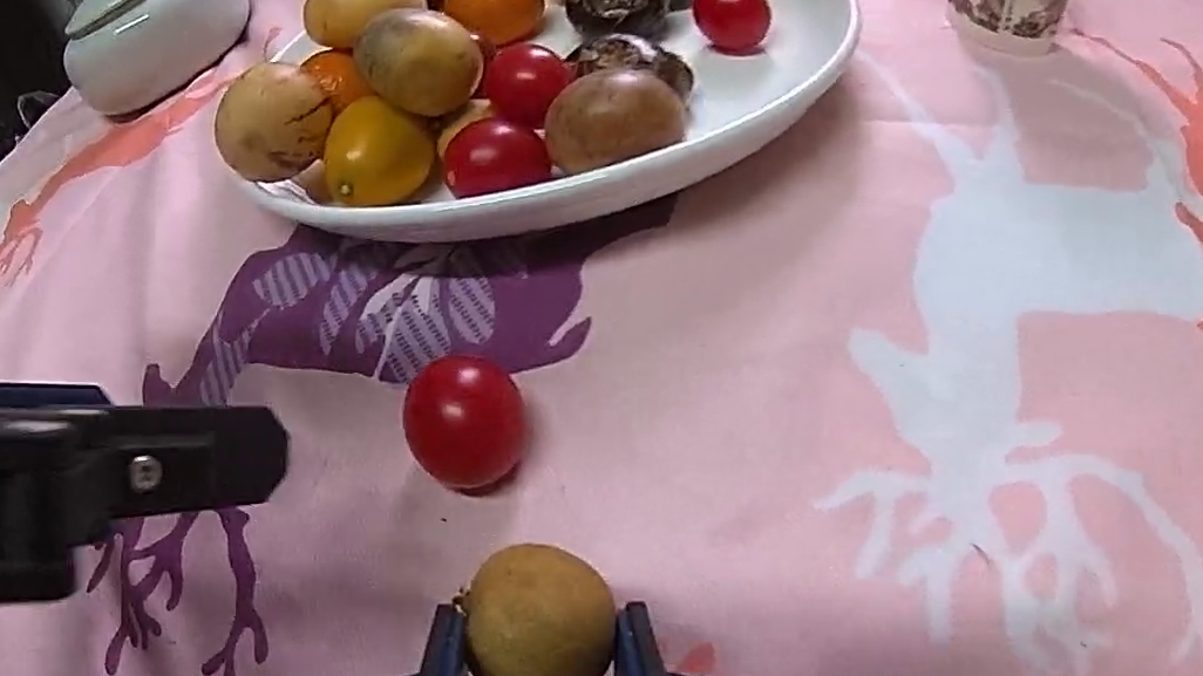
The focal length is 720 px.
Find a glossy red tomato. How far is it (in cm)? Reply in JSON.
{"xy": [467, 427], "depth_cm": 16.5}
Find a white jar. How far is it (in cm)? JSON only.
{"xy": [154, 25], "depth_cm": 35.3}
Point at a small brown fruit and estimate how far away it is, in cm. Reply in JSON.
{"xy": [538, 612], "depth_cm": 11.4}
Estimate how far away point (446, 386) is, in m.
0.168
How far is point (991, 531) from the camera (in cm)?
14.0
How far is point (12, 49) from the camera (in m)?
0.981
